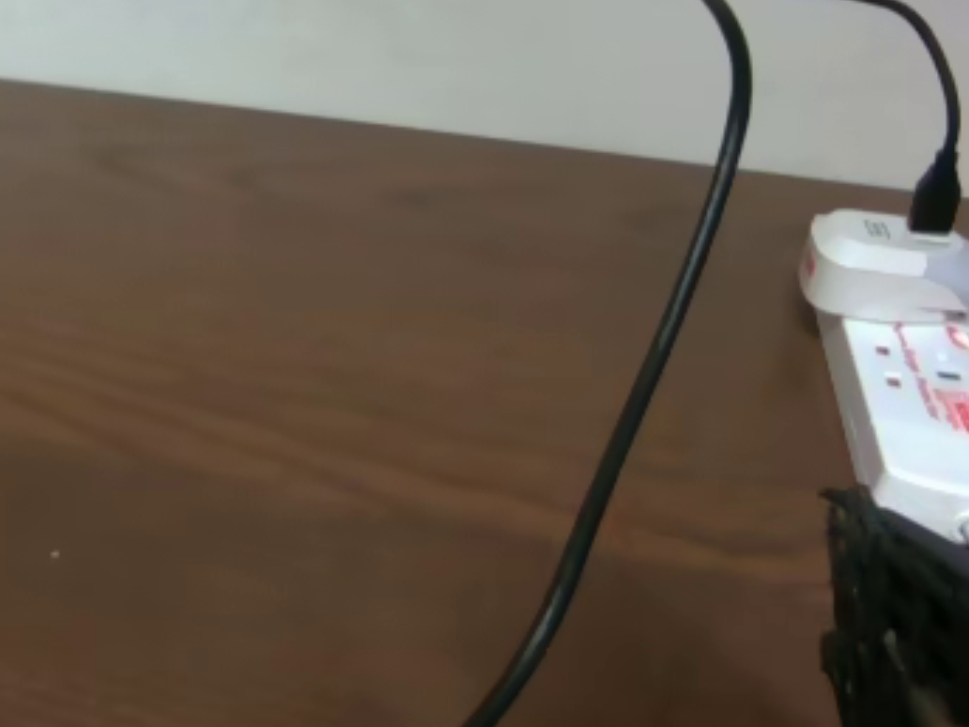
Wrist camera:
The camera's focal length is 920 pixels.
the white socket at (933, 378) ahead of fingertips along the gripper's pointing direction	23.6 cm
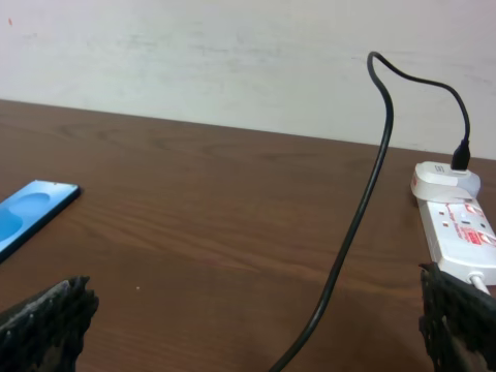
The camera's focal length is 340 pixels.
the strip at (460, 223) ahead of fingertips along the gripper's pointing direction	23.5 cm
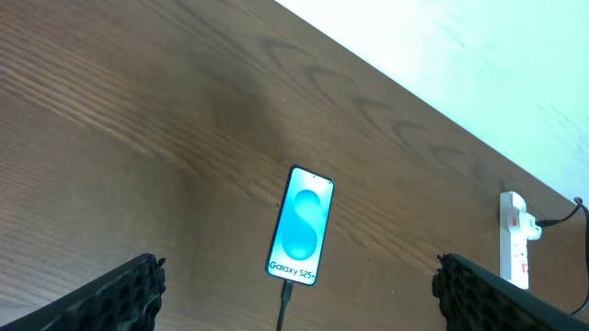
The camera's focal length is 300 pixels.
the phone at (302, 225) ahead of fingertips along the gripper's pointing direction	27.2 cm
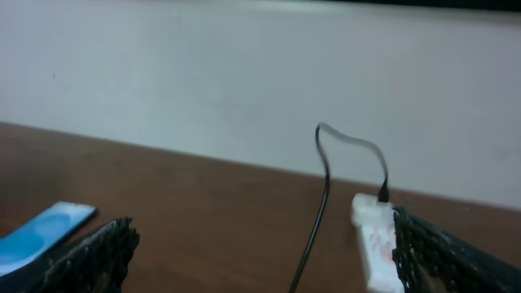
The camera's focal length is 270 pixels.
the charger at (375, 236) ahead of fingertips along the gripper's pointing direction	23.8 cm
